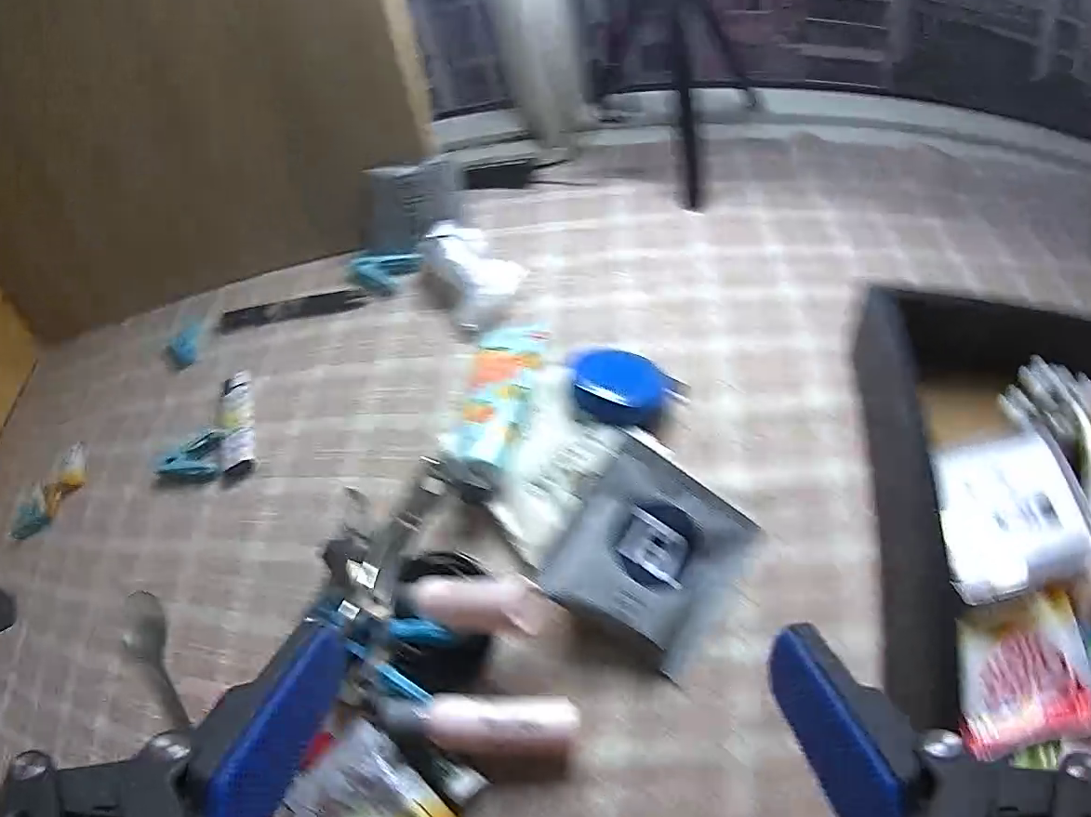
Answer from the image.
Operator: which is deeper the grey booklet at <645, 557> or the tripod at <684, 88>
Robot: The tripod
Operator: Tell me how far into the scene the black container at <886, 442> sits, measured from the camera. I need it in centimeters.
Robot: About 21.4 centimeters
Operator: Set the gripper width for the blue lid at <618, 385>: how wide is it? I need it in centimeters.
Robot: About 4.3 centimeters
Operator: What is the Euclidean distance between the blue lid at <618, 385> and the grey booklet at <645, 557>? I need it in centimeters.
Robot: About 8.3 centimeters
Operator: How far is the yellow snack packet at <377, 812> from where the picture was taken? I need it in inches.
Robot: About 7.2 inches
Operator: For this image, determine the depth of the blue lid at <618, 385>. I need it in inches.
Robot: About 10.1 inches
